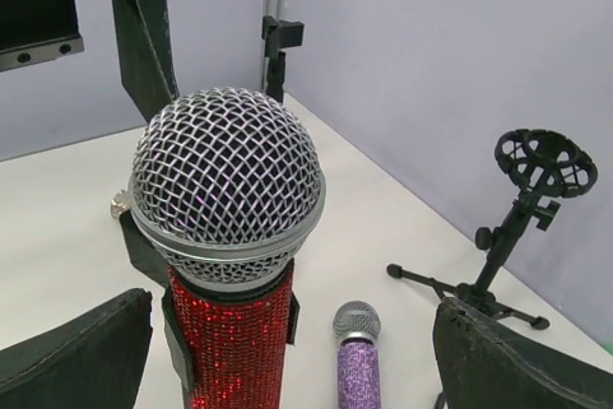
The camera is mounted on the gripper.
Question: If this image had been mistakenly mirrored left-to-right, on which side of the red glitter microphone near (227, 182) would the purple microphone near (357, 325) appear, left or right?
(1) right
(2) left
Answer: (2) left

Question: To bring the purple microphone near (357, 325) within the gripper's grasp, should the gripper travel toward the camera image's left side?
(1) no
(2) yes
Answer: (1) no

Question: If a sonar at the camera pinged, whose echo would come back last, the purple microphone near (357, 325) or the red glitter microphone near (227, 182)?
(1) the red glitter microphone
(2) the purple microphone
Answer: (2) the purple microphone

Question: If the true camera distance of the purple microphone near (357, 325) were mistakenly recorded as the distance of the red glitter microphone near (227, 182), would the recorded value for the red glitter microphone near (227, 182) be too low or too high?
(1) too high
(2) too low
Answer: (1) too high

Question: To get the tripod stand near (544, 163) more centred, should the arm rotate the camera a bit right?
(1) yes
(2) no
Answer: (1) yes

